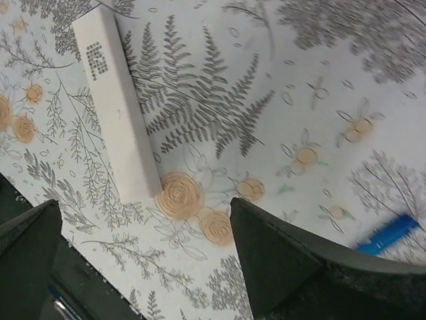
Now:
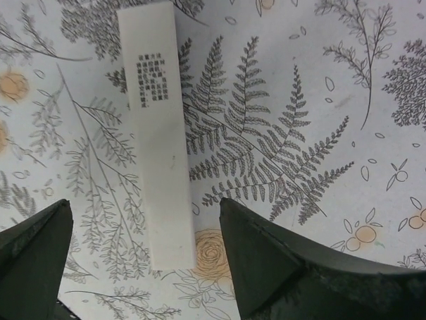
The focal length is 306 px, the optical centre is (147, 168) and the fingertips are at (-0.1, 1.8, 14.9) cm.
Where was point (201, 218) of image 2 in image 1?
[163, 164]
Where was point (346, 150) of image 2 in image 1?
[263, 82]
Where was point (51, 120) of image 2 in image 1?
[57, 110]
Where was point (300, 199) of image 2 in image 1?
[237, 133]
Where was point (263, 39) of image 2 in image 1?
[177, 15]
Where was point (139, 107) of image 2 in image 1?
[92, 81]
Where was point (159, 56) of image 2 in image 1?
[98, 43]
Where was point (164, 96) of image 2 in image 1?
[105, 69]
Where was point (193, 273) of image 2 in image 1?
[167, 214]
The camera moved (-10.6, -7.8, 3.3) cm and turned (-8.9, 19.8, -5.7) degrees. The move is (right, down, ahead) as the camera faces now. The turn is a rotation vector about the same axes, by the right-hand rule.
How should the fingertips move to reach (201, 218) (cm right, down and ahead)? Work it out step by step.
In image 1: (163, 164)
Lens distortion: small
Without the rotation = (163, 164) rotated by (8.9, -19.8, 5.7) degrees = (57, 111)
Shift in x = 57 - 201 = -144 px
Pixels from centre = 57 - 147 = -90 px
Depth = (focal length × move right - pixels from centre × move ahead) / shift = (306 × (-10.6) - (-90) × 3.3) / (-144) = (-3243.6 - (-297)) / (-144) = -2946.6 / (-144) = 20.5 cm
Right of the camera = (x - centre x) × depth / focal length = (201 - 147) × 20.5 / 306 = 3.6 cm
Down from the camera = (y - centre y) × depth / focal length = (218 - 168) × 20.5 / 306 = 3.3 cm
From the fingertips = (right, down, depth) - fingertips = (3.6, 3.3, 20.5) - (-0.1, 1.8, 14.9) = (3.7, 1.5, 5.6) cm
Between the fingers? no
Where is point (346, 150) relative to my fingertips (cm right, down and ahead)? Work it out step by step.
In image 1: (263, 82)
Lens distortion: small
Without the rotation = (263, 82) rotated by (8.9, -19.8, 5.7) degrees = (165, 43)
Shift in x = 165 - 346 = -181 px
Pixels from centre = 165 - 147 = 18 px
Depth = (focal length × move right - pixels from centre × move ahead) / shift = (306 × (-10.6) - 18 × 3.3) / (-181) = (-3243.6 - 59.4) / (-181) = -3303 / (-181) = 18.2 cm
Right of the camera ≈ 12.0 cm
Down from the camera ≈ -1.1 cm
From the fingertips = (right, down, depth) - fingertips = (12.0, -1.1, 18.2) - (-0.1, 1.8, 14.9) = (12.1, -2.9, 3.3) cm
Between the fingers? no
